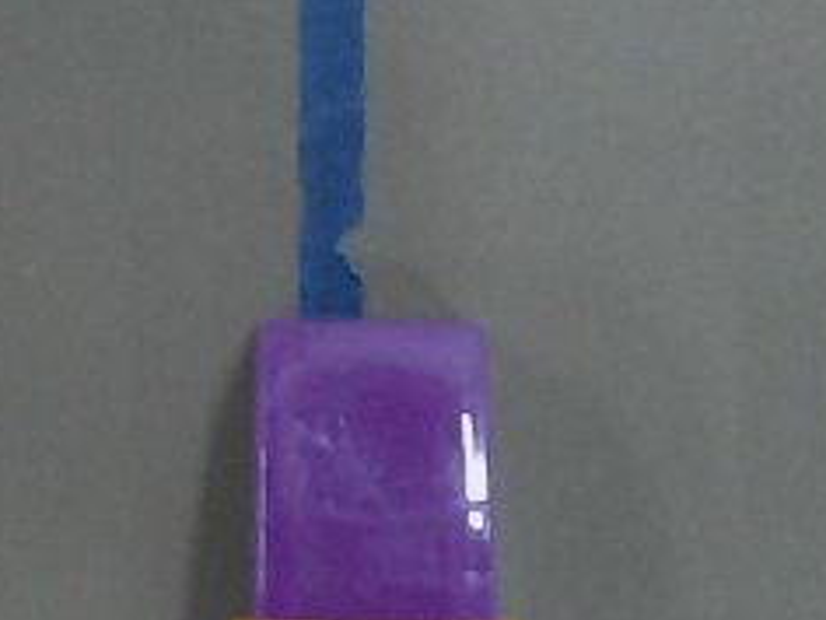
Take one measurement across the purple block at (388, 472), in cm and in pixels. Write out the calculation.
True size ≈ 3.0 cm
Endpoints: (257, 472), (491, 472)
Size in the image = 491 − 257 = 234 px
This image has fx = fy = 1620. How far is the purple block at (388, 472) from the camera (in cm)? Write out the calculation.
Depth = focal length × true size / size in the image = 1620 × 3.0 / 234 = 20.8 cm
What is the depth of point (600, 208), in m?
0.24
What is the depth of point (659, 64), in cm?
23.9
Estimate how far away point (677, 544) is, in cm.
23.7
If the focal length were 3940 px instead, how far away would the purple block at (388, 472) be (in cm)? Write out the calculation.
Depth = focal length × true size / size in the image = 3940 × 3.0 / 234 = 50.5 cm
